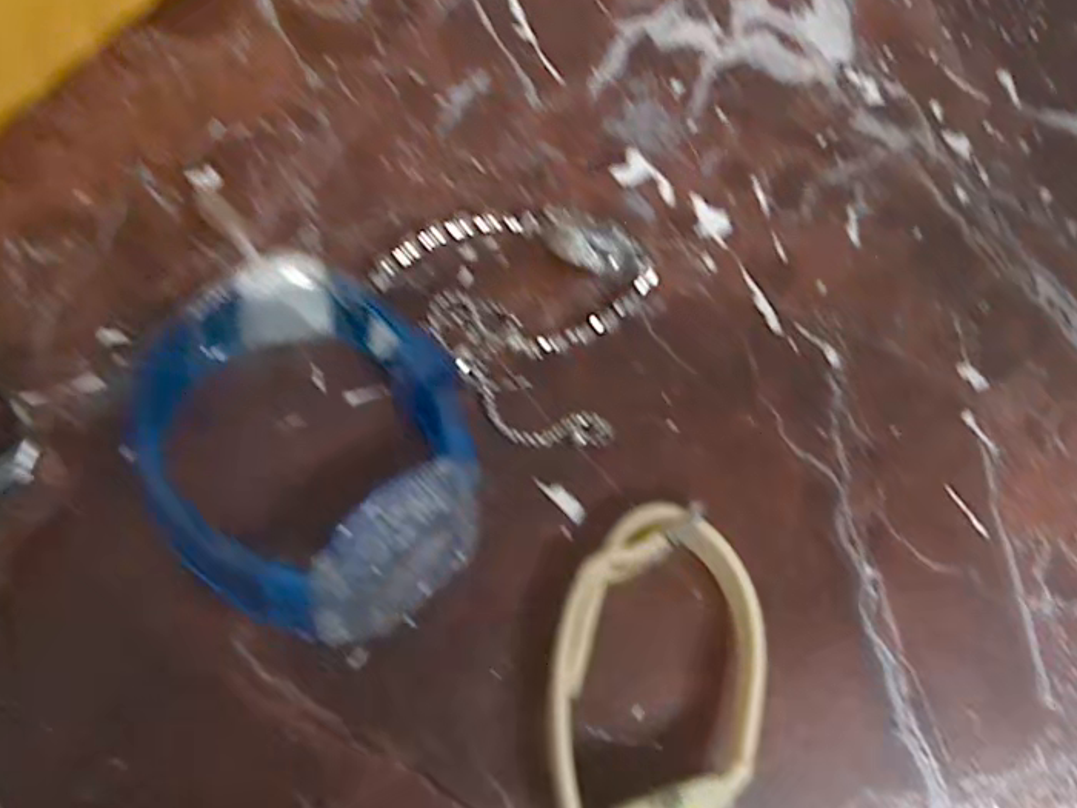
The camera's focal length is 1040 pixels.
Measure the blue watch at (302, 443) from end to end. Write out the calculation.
Physical size ≈ 8.0 cm
Edges: (180, 314), (441, 588)
Size in the image = √((441 - 180)² + (588 - 314)²) = 378 px
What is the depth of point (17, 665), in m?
0.214
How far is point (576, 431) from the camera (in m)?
0.253
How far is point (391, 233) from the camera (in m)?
0.258
